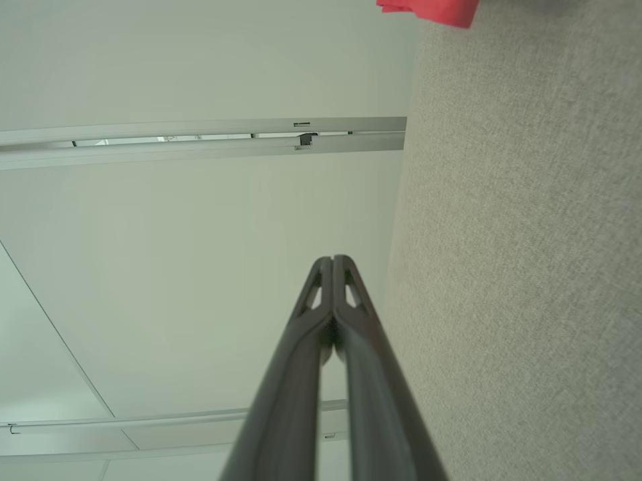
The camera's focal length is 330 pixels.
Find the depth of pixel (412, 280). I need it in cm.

About 35.7 centimeters.

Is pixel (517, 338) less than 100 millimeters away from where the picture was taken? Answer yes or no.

No.

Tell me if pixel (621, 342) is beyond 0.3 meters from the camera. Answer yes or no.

No.

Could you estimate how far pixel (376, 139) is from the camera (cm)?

It's roughly 66.2 centimeters from the lens.

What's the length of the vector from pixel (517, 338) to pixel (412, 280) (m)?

Around 0.167 meters, point to point.

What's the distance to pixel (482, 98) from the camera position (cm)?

Roughly 21.4 centimeters from the viewpoint.

